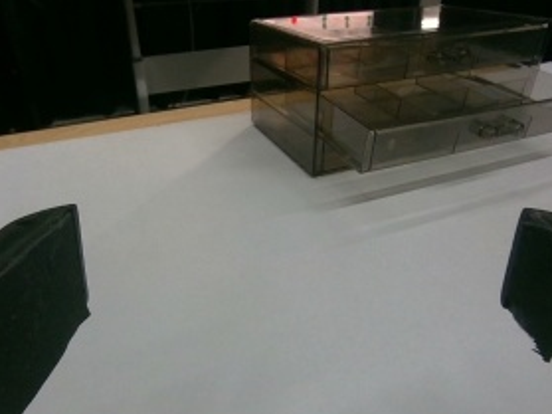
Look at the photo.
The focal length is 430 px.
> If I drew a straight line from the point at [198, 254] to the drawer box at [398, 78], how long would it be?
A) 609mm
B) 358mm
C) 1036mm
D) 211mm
D
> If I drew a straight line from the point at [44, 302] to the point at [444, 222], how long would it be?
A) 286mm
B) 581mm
A
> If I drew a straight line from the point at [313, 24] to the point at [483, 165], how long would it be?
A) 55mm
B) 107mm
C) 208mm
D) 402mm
C
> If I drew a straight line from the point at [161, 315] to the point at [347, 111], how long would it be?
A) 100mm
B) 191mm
B
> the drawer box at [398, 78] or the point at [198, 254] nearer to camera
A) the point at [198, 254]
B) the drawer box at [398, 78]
A
